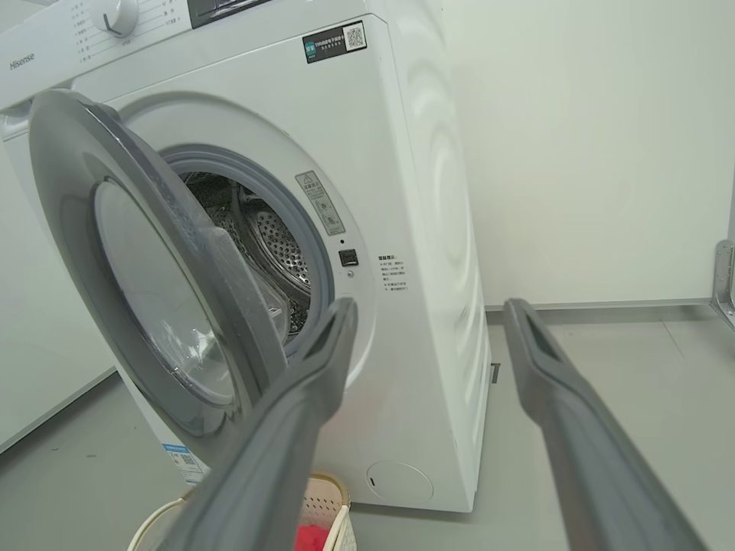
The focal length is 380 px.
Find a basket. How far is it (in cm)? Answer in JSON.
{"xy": [325, 498], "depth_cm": 52.3}
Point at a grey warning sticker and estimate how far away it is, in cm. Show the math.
Position in the image: (308, 180)
Opposite edges: (304, 173), (338, 232)
Span in pixels = √((338 - 304)² + (232 - 173)²) = 68 px
True span ≈ 7.1 cm
Distance from the camera = focal length · true span / span in pixels = 380 · 7.1 / 68 = 39.7 cm
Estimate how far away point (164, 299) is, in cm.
51.6
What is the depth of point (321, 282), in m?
0.45
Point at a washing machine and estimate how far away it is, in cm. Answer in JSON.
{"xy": [227, 128], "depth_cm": 38.6}
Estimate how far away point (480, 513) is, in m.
0.56
